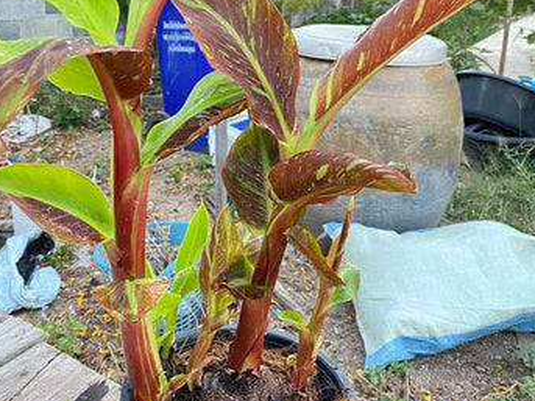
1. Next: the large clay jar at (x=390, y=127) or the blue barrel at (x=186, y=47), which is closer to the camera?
the large clay jar
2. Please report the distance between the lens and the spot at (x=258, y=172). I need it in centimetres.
150 cm
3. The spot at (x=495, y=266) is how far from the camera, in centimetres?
250 cm
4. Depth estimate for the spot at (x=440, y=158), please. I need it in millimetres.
2843 mm
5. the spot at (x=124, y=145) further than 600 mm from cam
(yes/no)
yes
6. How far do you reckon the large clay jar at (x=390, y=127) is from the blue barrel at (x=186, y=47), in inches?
53 in
